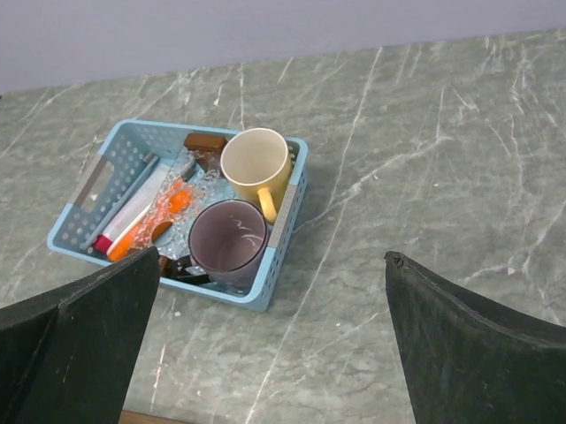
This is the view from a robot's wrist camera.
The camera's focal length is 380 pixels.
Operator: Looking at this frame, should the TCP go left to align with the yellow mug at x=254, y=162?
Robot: Yes.
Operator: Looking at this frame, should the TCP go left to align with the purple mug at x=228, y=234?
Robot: Yes.
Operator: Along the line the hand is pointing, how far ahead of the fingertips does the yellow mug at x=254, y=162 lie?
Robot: Approx. 27.1 cm.
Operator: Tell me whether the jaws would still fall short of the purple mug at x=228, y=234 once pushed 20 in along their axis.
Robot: No.
